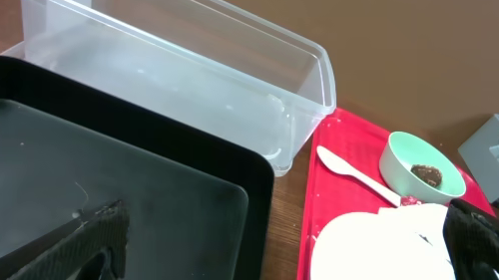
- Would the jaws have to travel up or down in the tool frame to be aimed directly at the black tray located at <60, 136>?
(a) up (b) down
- (b) down
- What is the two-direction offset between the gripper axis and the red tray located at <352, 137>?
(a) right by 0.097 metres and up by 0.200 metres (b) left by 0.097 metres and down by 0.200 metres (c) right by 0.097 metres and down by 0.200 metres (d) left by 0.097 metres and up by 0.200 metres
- (c) right by 0.097 metres and down by 0.200 metres
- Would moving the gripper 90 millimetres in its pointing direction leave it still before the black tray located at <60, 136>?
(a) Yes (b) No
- (a) Yes
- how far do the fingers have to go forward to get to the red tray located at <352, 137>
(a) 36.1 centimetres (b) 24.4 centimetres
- (a) 36.1 centimetres
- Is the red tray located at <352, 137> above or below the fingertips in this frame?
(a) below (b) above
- (b) above
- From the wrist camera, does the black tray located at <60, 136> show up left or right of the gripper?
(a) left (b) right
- (a) left
